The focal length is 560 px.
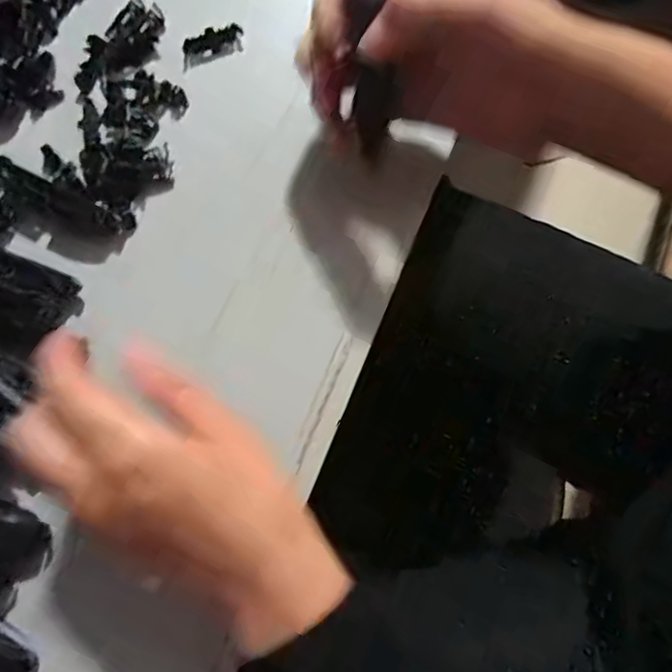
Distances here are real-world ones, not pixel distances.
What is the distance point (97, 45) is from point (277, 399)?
0.233m

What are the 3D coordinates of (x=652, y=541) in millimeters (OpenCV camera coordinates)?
(239, 155, 441)

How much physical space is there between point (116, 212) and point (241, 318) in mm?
92

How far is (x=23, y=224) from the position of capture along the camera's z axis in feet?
0.993

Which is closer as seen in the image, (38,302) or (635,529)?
(38,302)

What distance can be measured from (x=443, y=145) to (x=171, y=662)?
0.293 metres

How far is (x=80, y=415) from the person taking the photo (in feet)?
0.667

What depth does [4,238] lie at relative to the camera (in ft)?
0.987

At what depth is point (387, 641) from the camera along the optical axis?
0.452 meters

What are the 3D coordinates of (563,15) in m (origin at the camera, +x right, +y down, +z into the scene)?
(0.094, -0.133, 0.228)

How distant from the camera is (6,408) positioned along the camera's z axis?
273 mm

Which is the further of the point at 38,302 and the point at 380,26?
the point at 38,302

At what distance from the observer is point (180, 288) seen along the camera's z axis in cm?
31.7

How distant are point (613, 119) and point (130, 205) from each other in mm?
247

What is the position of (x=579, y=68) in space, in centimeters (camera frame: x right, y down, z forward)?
(10.1, -11.2, 23.1)

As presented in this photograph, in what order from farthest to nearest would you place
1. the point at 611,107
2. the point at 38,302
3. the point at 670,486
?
the point at 670,486 → the point at 38,302 → the point at 611,107

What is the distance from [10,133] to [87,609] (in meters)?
0.261

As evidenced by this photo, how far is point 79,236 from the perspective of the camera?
0.991 feet

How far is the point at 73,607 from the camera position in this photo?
269mm

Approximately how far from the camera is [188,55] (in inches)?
12.42

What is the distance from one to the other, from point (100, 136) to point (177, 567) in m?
0.231

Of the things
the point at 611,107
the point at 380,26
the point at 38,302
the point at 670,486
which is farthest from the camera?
the point at 670,486

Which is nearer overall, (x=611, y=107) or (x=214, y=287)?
(x=611, y=107)
